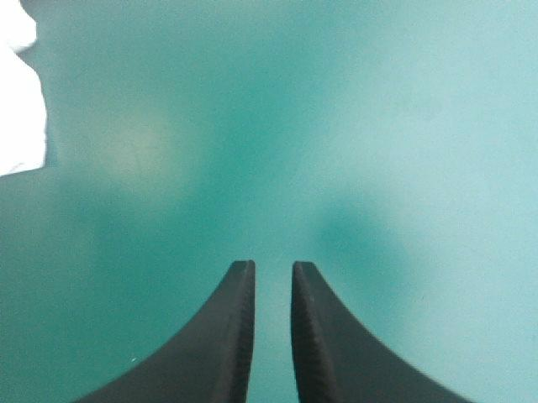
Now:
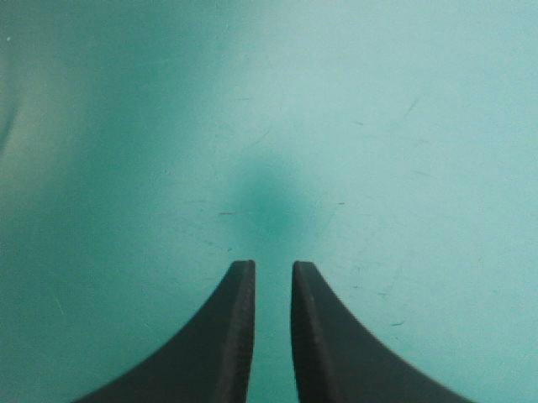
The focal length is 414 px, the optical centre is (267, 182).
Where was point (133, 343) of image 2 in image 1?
out of view
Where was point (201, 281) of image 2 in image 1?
out of view
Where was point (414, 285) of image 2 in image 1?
out of view
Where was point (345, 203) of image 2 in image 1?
out of view
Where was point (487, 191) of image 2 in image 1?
out of view
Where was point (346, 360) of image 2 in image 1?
on the gripper
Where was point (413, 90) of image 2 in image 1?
out of view
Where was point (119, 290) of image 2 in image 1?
out of view
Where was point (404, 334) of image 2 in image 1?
out of view
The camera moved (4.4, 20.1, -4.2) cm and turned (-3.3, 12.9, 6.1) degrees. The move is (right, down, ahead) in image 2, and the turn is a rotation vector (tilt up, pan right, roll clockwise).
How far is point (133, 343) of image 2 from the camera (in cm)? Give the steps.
Match in image 1: out of view, so can't triangulate
Depth by eye ≈ 29.1 cm
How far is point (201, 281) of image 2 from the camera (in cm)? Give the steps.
Match in image 1: out of view, so can't triangulate
Depth by eye ≈ 28.7 cm
